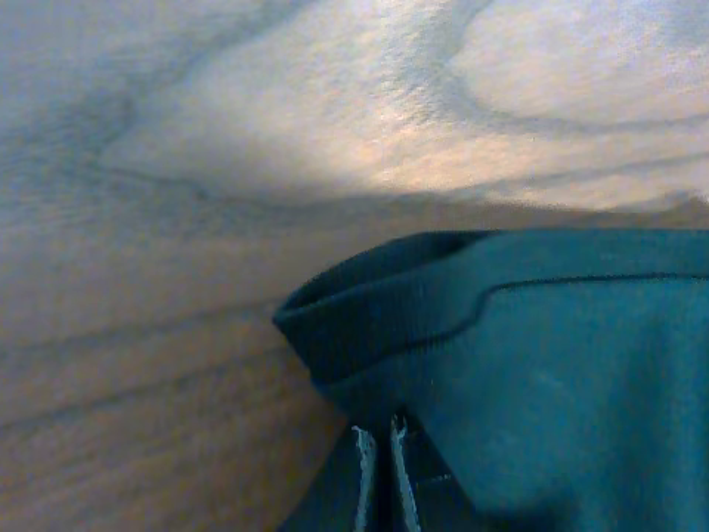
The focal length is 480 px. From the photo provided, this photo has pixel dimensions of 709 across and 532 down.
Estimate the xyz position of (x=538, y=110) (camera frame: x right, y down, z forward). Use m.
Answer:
(0.054, -0.046, 0.137)

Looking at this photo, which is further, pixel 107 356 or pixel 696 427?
pixel 696 427

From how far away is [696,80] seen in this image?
155 millimetres

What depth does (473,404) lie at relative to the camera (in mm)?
120

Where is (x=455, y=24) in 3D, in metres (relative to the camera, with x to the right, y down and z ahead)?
(0.029, -0.070, 0.136)

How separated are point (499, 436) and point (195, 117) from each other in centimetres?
10.8

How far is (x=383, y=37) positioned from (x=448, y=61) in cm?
1.9

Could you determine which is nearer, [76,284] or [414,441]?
[414,441]

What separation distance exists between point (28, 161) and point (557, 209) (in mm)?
129

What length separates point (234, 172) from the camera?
114 millimetres

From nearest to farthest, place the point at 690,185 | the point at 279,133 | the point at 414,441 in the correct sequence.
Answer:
the point at 414,441
the point at 279,133
the point at 690,185

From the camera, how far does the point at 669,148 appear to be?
5.77 inches

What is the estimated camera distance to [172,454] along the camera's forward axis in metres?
0.100

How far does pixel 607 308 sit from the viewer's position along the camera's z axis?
13.2 centimetres

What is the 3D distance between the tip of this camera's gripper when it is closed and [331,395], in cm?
1.8

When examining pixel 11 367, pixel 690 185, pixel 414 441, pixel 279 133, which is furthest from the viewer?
pixel 690 185

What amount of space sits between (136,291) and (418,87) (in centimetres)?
8.7

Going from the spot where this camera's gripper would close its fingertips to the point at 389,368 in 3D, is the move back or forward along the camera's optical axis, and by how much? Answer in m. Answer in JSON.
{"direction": "forward", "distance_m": 0.019}

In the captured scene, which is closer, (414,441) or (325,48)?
(414,441)

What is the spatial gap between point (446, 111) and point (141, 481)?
11.4 cm

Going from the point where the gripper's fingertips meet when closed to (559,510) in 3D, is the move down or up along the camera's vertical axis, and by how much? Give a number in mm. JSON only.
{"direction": "down", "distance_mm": 30}

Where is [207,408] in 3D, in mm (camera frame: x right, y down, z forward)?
(-31, 30, 103)

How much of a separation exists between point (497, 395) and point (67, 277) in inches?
4.05

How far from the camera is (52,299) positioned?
101 millimetres

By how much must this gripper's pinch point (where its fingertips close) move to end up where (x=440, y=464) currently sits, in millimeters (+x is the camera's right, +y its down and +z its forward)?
(7, -5, -26)

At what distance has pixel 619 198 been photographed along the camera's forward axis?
0.138 meters

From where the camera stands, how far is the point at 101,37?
0.369 ft
